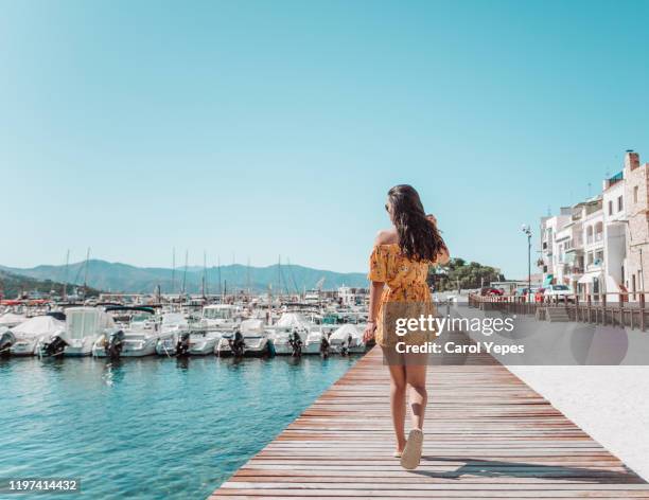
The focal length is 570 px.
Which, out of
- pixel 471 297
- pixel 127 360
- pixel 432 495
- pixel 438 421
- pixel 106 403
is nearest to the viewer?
pixel 432 495

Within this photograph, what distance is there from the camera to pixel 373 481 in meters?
4.08

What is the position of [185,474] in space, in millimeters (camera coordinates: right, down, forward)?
(-3086, 4964, 12578)

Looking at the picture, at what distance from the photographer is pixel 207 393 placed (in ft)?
83.3

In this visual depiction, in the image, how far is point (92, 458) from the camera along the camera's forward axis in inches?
573

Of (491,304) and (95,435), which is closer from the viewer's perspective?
(95,435)

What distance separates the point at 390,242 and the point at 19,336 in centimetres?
4319

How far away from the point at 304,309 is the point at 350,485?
7020cm

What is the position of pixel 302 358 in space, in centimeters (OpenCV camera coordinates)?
(-144, 719, 3759)

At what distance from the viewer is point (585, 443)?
5215 mm

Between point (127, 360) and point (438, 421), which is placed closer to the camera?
point (438, 421)

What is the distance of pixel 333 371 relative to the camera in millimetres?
32344

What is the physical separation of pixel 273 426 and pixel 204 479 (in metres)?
6.52

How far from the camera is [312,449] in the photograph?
16.6 feet

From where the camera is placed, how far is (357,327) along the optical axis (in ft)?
135

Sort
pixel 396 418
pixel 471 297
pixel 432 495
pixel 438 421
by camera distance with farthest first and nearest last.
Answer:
1. pixel 471 297
2. pixel 438 421
3. pixel 396 418
4. pixel 432 495

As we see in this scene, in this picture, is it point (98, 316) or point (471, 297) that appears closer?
point (98, 316)

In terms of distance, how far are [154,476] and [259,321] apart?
29913 mm

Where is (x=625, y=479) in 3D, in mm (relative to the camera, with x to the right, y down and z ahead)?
(2162, 1651, 4086)

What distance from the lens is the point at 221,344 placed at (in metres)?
38.5

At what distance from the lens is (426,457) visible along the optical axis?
483 centimetres

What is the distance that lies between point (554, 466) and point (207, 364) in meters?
32.6

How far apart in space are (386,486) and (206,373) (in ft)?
95.9
